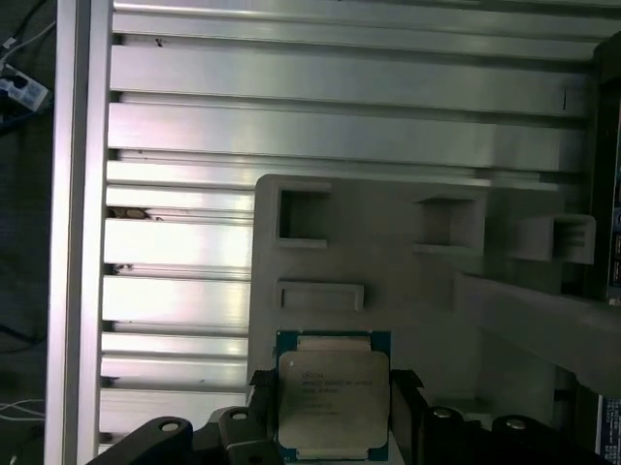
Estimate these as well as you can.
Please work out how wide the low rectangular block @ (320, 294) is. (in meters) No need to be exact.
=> 0.02 meters.
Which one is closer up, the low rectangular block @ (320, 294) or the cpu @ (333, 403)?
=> The cpu.
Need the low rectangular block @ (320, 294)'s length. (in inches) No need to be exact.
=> 2 inches.
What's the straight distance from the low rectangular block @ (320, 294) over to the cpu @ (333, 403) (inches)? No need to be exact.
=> 4 inches.
